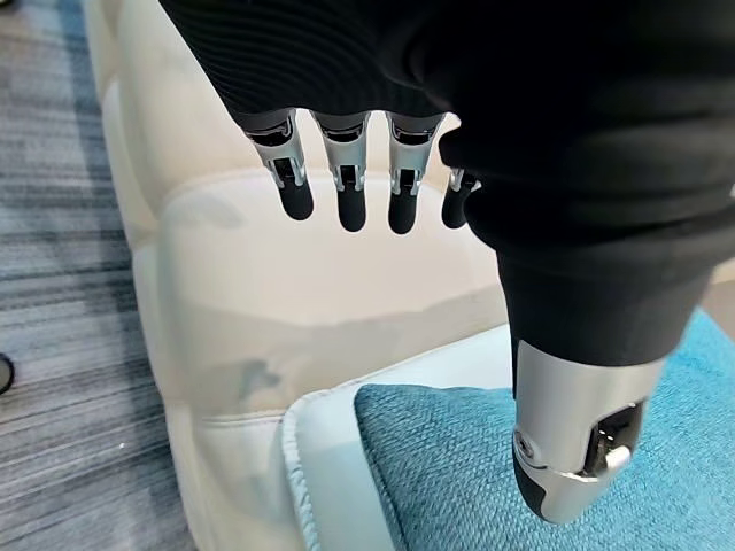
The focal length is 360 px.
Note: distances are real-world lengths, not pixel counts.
### distance from pixel (547,456) to pixel (340,320)?
Roughly 205 millimeters in a straight line.

### What's the distance to pixel (316,380) from the camera position?
I'd say 257 millimeters.

### Which is nearer to us in this shot, pixel (547,456) or pixel (23,420)?
pixel (547,456)

### For this image, determine the depth of pixel (340,320).
That's 267 millimeters.

### Compute the norm of the vector from pixel (87,421) to pixel (316,380).
It comes to 426 millimeters.

